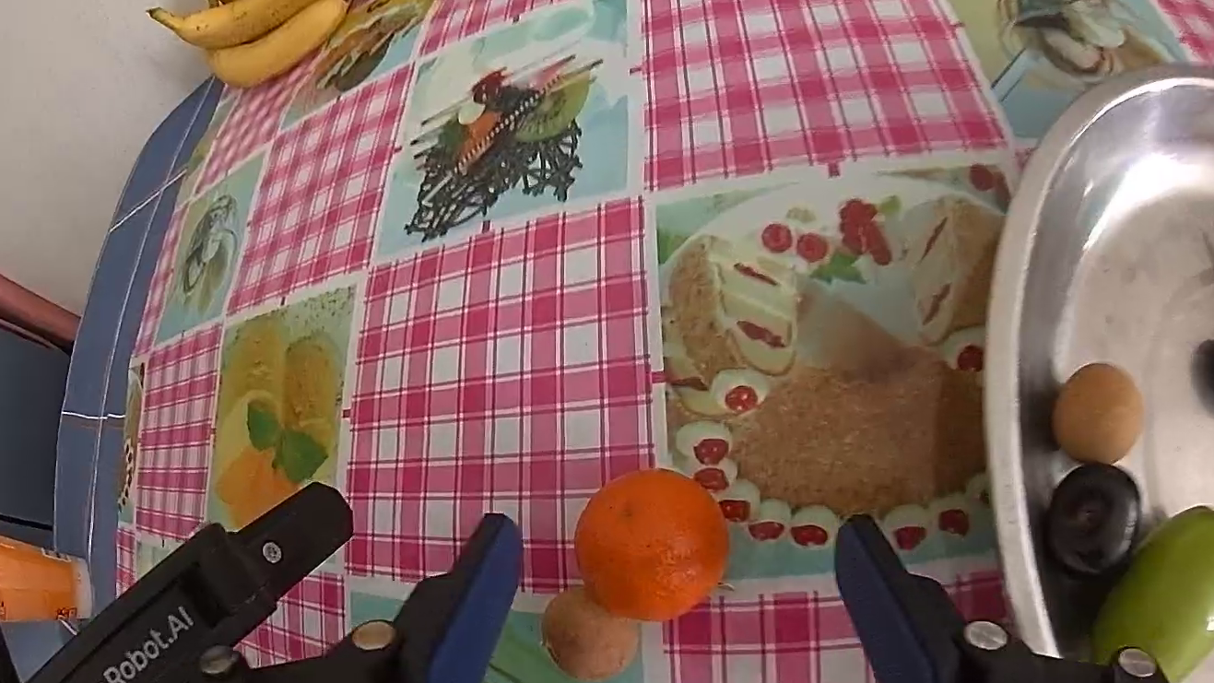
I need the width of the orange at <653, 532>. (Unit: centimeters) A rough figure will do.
4

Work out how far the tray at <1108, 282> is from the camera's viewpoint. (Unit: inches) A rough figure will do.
5

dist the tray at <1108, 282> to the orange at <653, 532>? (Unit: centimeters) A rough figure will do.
15

